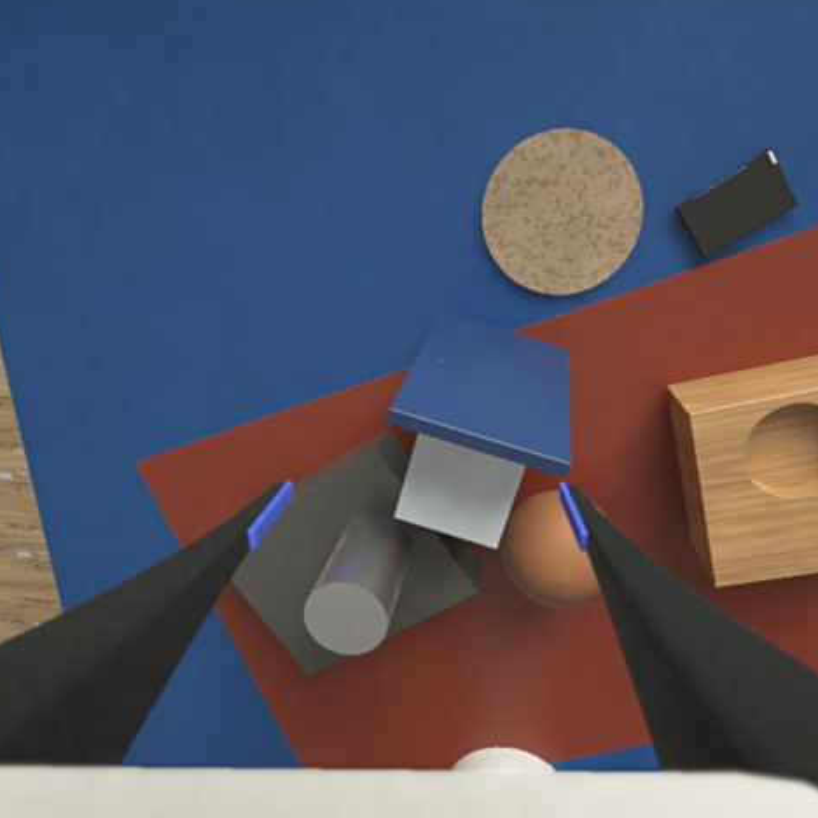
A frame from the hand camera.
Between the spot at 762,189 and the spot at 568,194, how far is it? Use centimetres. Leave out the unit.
9.8
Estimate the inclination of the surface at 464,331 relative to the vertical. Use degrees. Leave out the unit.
10
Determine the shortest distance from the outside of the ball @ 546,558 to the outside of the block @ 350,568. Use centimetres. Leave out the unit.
2.4
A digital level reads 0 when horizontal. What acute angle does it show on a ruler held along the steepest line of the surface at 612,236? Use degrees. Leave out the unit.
0
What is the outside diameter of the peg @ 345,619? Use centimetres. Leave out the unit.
4.2
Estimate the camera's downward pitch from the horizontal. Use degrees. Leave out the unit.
69
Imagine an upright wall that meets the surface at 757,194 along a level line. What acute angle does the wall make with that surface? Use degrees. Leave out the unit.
90
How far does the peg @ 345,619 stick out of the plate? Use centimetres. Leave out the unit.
7.0
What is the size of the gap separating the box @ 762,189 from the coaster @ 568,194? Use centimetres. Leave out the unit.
1.7
